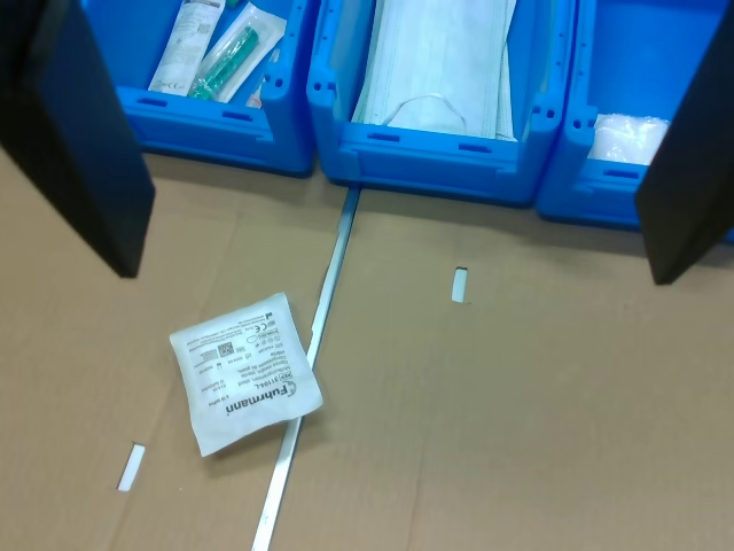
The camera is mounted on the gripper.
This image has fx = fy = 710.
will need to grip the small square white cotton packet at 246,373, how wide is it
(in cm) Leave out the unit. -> 7.1
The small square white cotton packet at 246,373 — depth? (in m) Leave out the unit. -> 0.409
